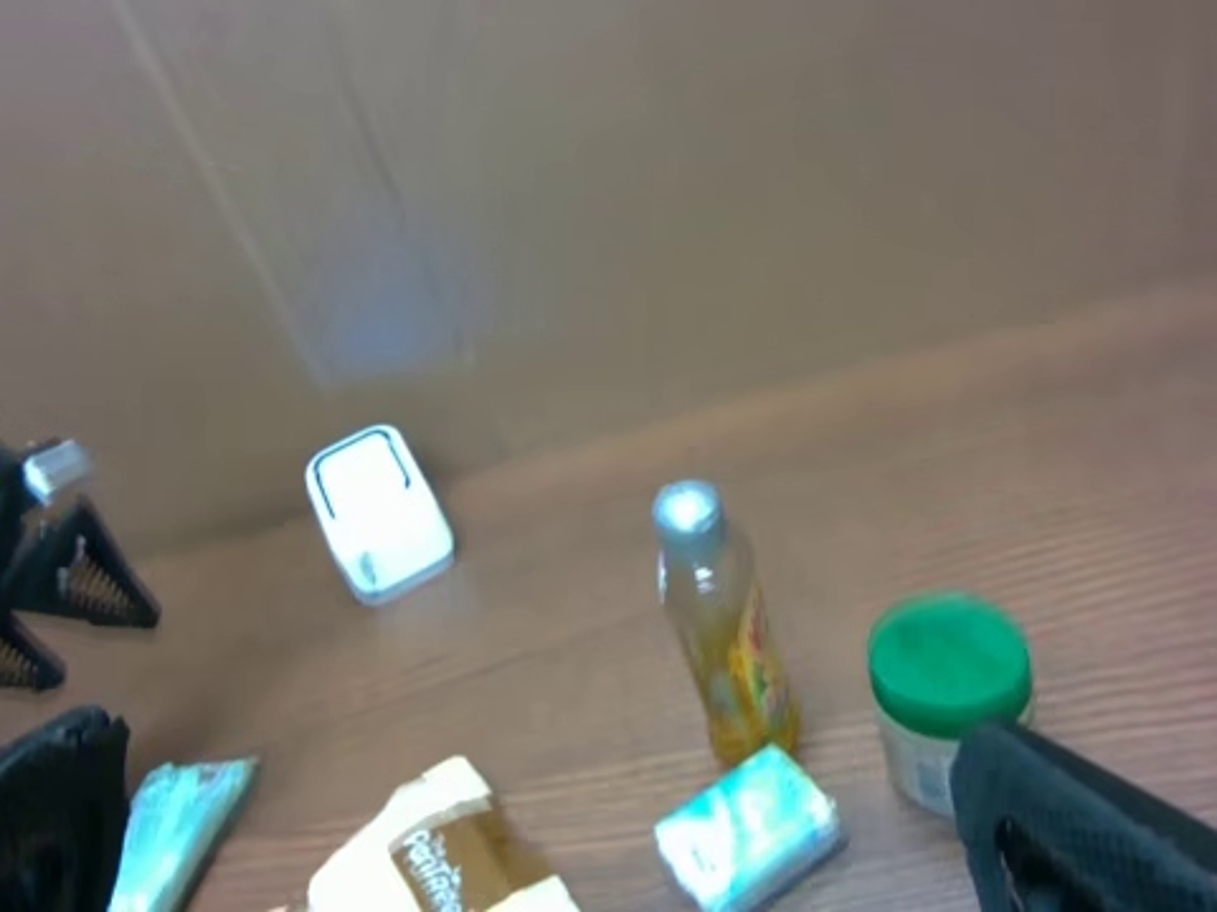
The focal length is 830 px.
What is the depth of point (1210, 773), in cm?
35.8
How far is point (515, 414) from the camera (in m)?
0.780
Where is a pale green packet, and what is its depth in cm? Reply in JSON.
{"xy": [188, 799], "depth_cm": 52.2}
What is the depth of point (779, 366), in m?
0.742
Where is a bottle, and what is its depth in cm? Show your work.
Location: (706, 558)
Opposite edges: (679, 633), (761, 609)
Size in pixels = √((761 - 679)² + (633 - 609)²) = 85 px
Actual size ≈ 4.1 cm
Distance = focal length · actual size / size in pixels = 830 · 4.1 / 85 = 40.0 cm
